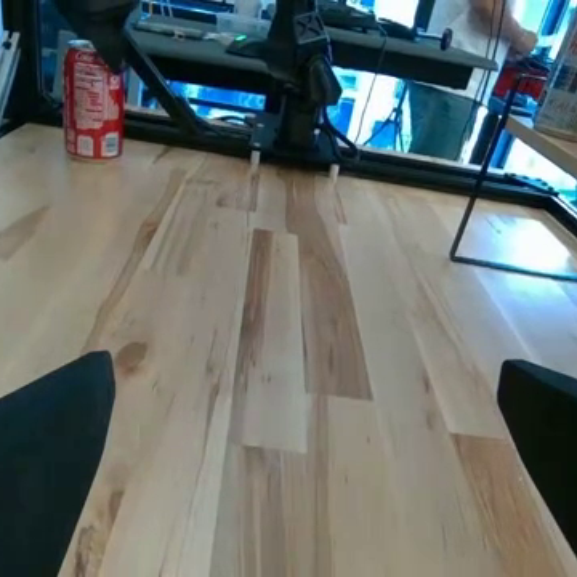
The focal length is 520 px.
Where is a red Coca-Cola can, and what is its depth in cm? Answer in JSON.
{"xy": [93, 87], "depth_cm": 55.2}
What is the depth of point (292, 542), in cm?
23.5
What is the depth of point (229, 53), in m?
1.037
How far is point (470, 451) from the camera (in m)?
0.304
